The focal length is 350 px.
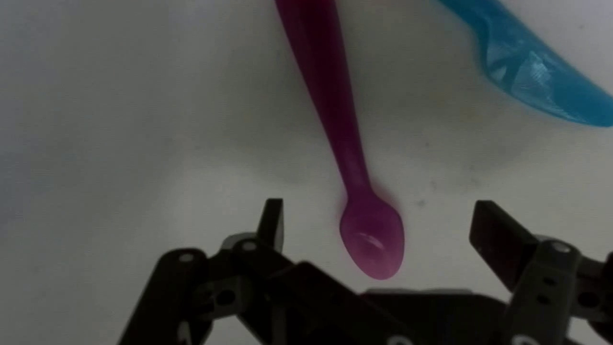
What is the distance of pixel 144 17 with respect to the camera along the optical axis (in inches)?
5.60

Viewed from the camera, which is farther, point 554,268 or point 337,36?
point 337,36

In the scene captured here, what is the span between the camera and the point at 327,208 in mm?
190

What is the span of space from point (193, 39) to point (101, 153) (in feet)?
0.254

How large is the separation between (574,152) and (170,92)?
192mm

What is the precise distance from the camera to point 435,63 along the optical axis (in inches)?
5.97

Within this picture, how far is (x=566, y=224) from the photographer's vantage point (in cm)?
18.8

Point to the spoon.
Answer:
(347, 144)

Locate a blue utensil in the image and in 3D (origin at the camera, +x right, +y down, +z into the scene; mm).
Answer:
(536, 72), at (96, -43, 149)

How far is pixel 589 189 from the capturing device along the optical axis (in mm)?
178

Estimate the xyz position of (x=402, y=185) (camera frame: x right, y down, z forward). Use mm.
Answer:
(48, 6, 181)

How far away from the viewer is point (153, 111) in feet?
0.537

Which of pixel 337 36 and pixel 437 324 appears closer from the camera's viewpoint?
pixel 437 324

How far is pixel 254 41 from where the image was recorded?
150mm

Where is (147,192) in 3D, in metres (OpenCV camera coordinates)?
(-0.085, 0.010, 0.186)

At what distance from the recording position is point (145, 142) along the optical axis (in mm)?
172

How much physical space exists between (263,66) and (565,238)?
18.5 centimetres

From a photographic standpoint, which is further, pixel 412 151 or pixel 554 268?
pixel 412 151

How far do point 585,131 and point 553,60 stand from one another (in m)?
0.041
